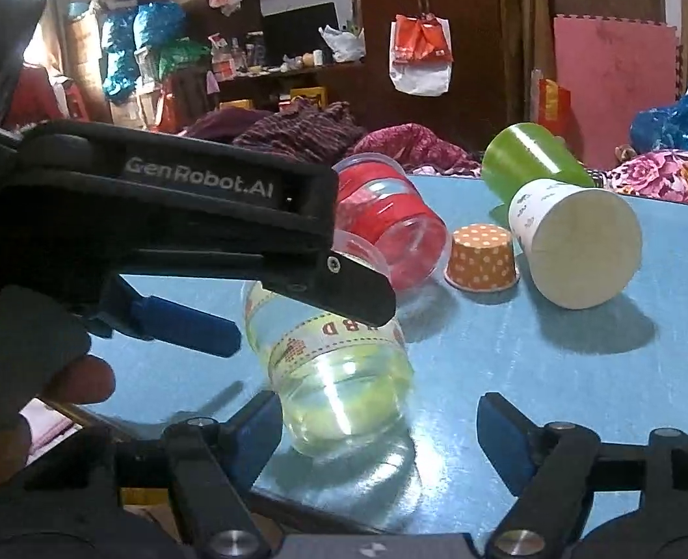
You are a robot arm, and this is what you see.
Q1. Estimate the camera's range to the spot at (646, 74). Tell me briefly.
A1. About 209.6 cm from the camera.

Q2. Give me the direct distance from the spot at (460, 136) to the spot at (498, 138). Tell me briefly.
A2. approx 221.5 cm

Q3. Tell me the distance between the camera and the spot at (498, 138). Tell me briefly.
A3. That's 36.3 cm.

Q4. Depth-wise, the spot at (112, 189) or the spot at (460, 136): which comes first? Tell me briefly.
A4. It looks like the spot at (112, 189) is nearer.

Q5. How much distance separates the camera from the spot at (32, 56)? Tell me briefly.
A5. The camera is 284.9 cm from the spot at (32, 56).

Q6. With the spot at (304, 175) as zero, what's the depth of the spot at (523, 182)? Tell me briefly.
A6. The spot at (523, 182) sits 21.2 cm further back.

